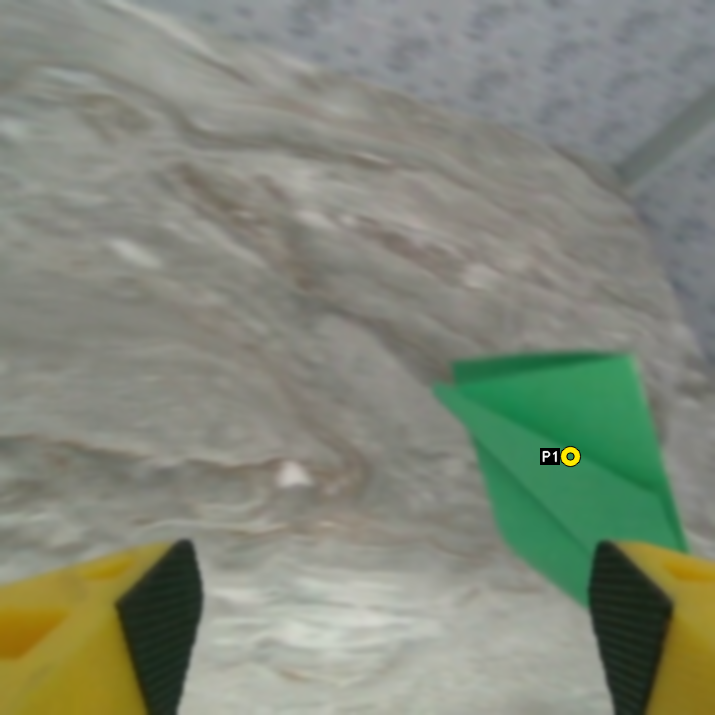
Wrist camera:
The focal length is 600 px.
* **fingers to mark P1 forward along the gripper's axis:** 0.133 meters.
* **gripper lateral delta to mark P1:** 0.072 meters right.
